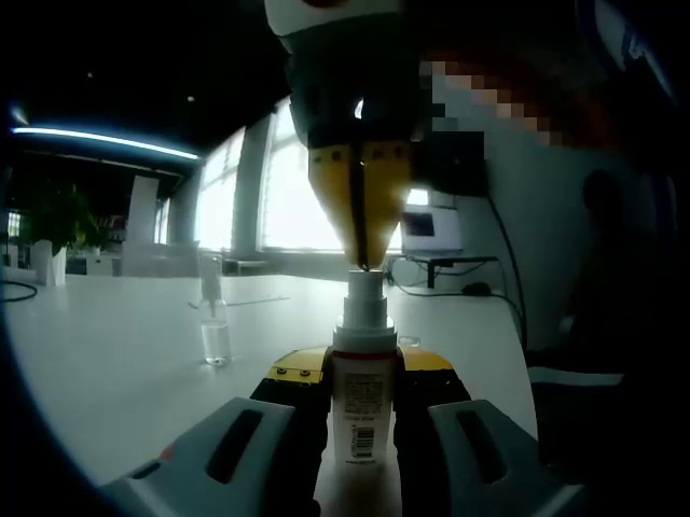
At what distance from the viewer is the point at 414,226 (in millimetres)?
1009

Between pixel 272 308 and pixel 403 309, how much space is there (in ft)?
0.990

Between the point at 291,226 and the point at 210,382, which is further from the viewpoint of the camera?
the point at 291,226

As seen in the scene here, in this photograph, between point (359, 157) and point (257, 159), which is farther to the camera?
point (257, 159)

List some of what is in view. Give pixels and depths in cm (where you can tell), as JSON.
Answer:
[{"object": "white counter", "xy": [129, 345]}, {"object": "pump bottle", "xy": [361, 399], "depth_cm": 8.4}]

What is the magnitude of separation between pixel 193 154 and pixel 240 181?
1692mm

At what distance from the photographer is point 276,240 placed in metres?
2.123

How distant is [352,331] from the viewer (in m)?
0.088

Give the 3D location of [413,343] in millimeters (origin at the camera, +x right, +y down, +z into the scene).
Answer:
(90, 131, 290)

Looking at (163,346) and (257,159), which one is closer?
(163,346)

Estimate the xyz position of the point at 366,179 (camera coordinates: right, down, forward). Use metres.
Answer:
(0.007, -0.027, 0.087)

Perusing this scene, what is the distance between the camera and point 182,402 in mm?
114

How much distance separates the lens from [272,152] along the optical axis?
227.1 cm

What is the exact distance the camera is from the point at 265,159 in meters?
2.306

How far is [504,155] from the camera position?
98.7cm

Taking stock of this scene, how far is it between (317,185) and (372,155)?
2.7cm

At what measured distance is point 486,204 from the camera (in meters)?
1.052

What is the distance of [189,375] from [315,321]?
0.270 metres
